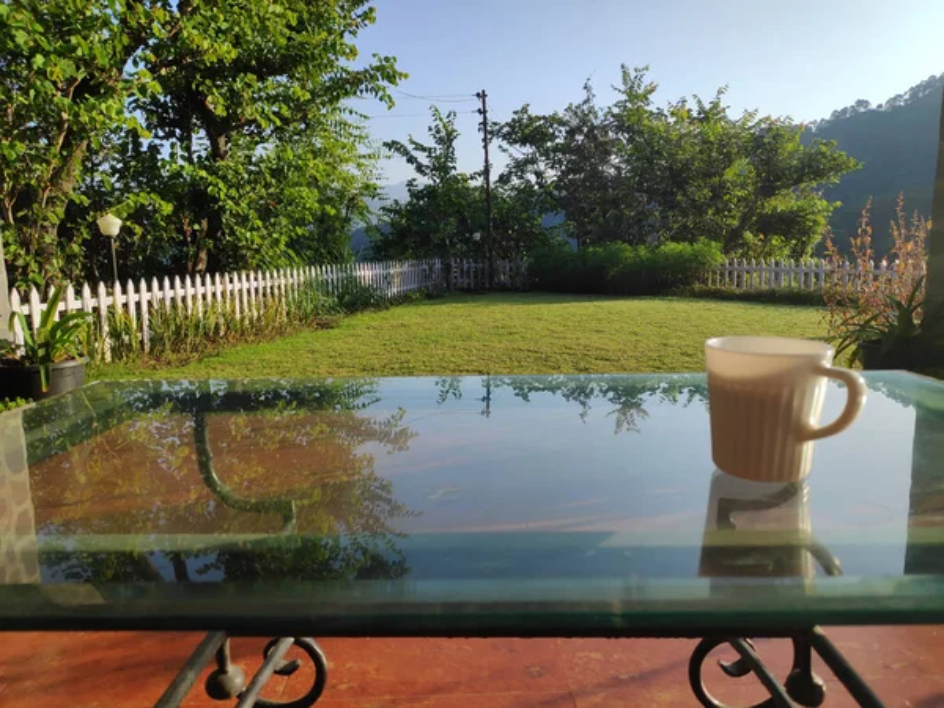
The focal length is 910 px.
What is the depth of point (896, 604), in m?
0.513
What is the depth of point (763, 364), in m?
0.573
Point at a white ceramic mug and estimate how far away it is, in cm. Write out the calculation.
Position in the image: (773, 405)
Edges: (727, 472), (814, 342)
Apparent size = √((814 − 727)² + (472 − 342)²) = 156 px
True size ≈ 10.0 cm
Distance from the camera = focal length × true size ÷ apparent size = 910 × 10.0 ÷ 156 = 58.3 cm
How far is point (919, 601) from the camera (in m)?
0.513
